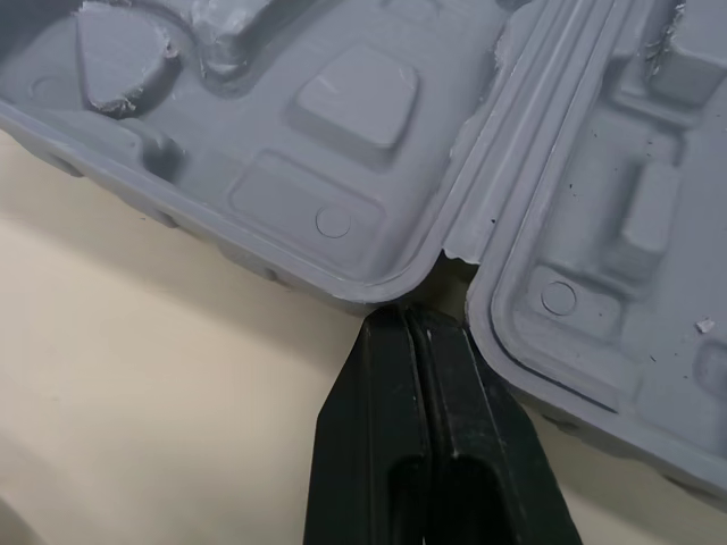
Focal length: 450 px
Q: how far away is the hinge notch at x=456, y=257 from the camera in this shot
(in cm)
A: About 8.4 centimeters.
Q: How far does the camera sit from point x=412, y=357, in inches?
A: The depth is 2.7 inches.
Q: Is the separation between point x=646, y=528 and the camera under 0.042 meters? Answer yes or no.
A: No
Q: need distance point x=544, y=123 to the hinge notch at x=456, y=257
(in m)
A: Somewhere around 0.040 meters.
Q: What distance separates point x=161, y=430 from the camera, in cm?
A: 9.8 centimeters, roughly.
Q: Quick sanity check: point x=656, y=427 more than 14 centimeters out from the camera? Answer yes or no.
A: No
